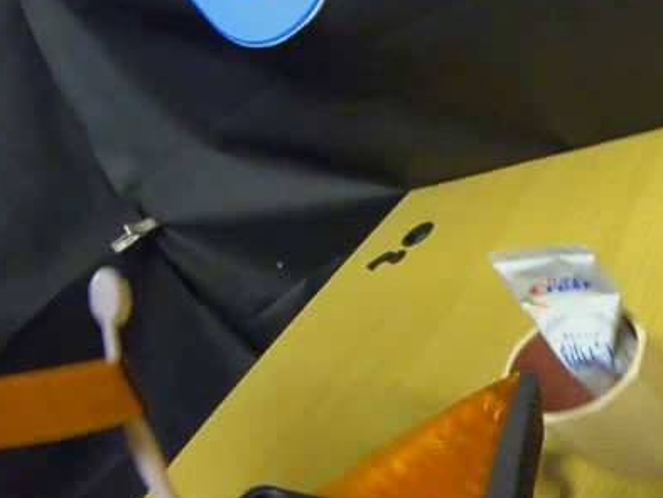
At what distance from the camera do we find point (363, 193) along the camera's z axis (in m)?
0.919

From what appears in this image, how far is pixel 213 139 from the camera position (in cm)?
99.8

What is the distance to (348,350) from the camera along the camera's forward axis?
61.1cm

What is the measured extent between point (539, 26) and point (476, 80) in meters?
0.122

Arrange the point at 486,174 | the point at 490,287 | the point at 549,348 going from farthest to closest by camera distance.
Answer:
the point at 486,174 → the point at 490,287 → the point at 549,348

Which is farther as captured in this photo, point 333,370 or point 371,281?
point 371,281

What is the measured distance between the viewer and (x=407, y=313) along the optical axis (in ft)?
1.940

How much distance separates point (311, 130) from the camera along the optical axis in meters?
0.837

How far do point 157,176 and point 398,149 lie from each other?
572 millimetres

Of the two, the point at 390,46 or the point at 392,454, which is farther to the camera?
the point at 390,46

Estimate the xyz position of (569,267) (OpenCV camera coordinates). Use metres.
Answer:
(0.088, 0.009, 0.191)

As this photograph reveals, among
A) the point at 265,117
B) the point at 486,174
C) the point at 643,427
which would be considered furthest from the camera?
the point at 265,117

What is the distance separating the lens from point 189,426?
1.130m

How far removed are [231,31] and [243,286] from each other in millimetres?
627

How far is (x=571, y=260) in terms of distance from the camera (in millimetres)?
187

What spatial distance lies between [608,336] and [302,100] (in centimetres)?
66.5

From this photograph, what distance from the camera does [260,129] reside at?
0.894 metres

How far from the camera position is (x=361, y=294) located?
2.335 feet

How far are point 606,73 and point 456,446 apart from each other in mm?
515

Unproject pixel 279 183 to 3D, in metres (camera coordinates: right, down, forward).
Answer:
(-0.097, -0.127, 0.989)

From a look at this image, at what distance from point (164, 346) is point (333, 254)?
462mm

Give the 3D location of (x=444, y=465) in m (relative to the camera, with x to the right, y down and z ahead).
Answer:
(0.019, 0.055, 0.113)
